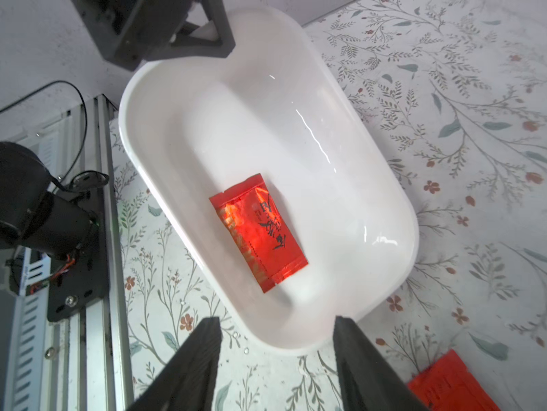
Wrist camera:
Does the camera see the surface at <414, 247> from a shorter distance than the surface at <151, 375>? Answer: yes
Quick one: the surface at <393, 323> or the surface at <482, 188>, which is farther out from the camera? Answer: surface at <482, 188>
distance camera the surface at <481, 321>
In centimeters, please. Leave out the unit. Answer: 20.6
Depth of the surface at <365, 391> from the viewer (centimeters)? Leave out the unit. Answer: 6.8
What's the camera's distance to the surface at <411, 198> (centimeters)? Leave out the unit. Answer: 26.8
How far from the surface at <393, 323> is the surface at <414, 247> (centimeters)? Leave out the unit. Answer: 7.6
